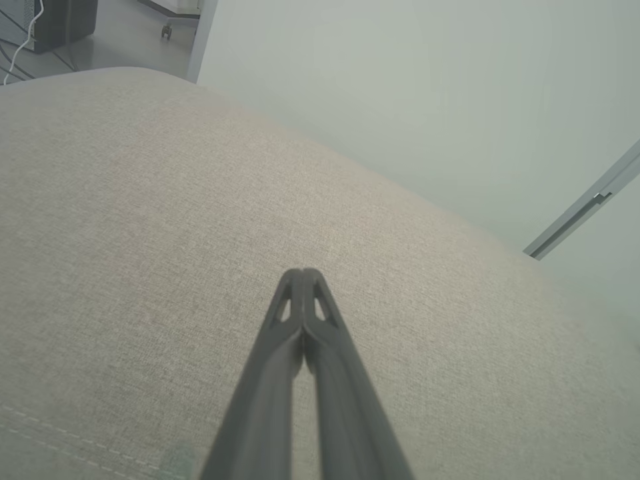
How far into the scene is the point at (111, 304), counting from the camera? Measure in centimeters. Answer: Depth: 17.1 centimeters.
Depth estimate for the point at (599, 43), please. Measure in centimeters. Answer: About 63.3 centimeters.
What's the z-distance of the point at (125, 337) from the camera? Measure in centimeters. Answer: Maybe 16.4 centimeters.
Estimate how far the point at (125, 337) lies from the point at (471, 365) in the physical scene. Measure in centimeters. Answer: 24.5 centimeters or so.
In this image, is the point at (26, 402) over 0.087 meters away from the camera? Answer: yes
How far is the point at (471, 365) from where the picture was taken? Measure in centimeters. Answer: About 25.5 centimeters from the camera.
